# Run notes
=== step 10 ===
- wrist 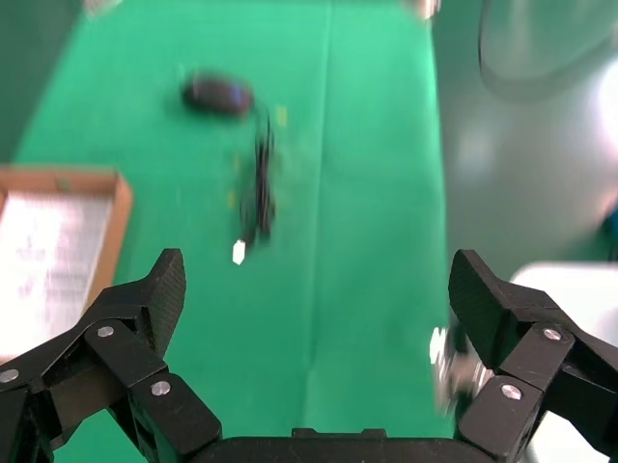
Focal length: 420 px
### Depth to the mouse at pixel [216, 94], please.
512 millimetres

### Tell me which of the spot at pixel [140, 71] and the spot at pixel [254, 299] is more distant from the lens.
the spot at pixel [140, 71]

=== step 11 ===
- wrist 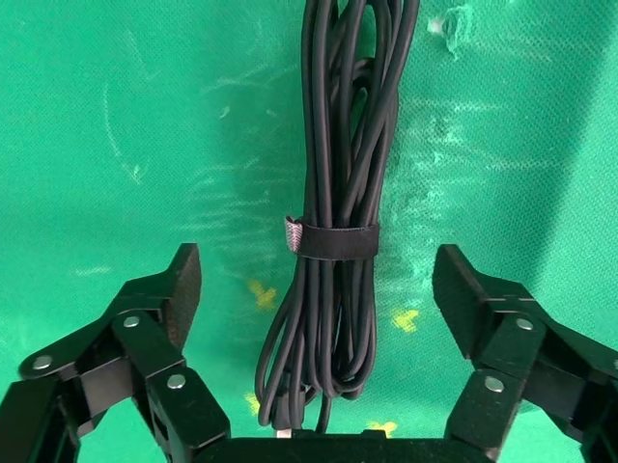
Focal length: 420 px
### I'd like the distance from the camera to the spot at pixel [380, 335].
186 millimetres

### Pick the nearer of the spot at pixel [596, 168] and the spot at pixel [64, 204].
the spot at pixel [596, 168]

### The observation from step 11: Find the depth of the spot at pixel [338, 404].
199 millimetres

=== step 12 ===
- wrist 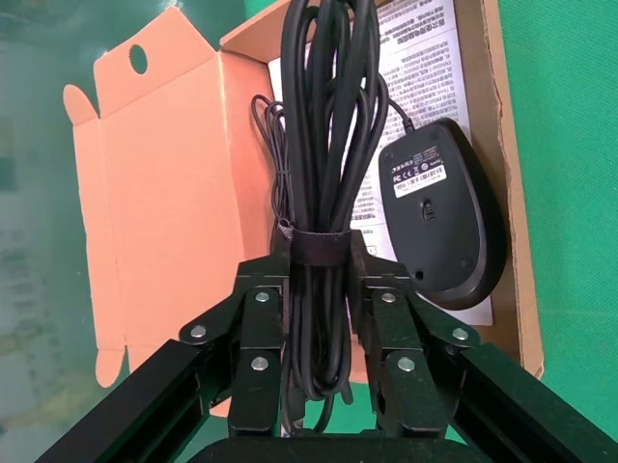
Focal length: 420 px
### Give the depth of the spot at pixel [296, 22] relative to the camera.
136 millimetres

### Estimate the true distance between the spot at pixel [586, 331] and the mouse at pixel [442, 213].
92 millimetres

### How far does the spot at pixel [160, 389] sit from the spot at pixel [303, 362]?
76 millimetres

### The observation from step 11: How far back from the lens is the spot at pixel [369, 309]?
160 millimetres

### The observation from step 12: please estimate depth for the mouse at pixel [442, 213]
231 millimetres

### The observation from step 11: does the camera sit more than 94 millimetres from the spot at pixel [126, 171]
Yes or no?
yes

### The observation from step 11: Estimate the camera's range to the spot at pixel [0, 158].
183 millimetres

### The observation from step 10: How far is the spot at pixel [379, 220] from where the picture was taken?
470 millimetres

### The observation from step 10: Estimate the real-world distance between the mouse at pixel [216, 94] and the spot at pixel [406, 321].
345 millimetres

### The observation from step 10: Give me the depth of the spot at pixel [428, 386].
408 millimetres

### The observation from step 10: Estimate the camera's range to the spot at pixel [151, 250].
457 millimetres

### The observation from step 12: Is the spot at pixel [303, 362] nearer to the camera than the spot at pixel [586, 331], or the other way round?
the spot at pixel [303, 362]

